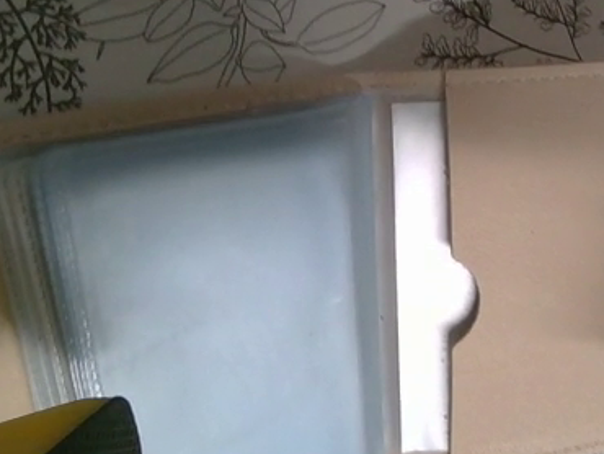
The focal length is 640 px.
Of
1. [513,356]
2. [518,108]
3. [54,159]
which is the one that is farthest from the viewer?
[513,356]

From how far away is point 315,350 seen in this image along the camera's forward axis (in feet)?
0.444

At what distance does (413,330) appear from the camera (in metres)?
0.145

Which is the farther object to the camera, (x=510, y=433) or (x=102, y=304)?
(x=510, y=433)

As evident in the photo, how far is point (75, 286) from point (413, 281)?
0.226 feet

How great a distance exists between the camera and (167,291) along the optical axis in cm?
11.9

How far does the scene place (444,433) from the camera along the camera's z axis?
157 millimetres

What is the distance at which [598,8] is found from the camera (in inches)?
6.03

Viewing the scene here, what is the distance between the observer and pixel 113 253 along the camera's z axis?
0.372ft

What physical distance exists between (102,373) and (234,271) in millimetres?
29

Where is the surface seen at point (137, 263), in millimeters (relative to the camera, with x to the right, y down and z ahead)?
(-28, 6, 115)

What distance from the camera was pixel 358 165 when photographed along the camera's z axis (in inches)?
5.05

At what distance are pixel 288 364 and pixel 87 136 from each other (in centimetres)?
5.9

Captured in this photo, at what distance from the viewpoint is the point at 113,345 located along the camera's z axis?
118mm

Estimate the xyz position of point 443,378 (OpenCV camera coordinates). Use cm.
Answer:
(3.4, 3.6, 15.1)

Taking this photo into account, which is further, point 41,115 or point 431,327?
point 431,327

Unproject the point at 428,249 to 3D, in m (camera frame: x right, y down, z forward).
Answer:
(0.028, 0.005, 0.138)

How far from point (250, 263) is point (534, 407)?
0.276ft

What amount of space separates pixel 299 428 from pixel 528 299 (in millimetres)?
59

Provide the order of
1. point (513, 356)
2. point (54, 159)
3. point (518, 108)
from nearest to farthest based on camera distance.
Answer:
point (54, 159)
point (518, 108)
point (513, 356)

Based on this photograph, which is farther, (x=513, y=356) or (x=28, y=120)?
(x=513, y=356)

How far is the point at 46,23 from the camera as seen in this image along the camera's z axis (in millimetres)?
109

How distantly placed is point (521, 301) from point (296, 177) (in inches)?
2.46
